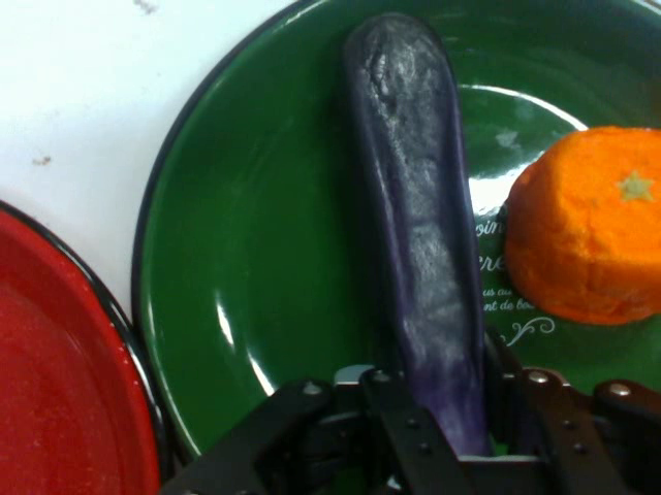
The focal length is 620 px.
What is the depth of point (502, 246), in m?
0.226
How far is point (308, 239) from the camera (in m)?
0.235
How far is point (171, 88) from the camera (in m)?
0.260
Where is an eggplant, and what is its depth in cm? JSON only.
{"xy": [417, 205], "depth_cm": 17.7}
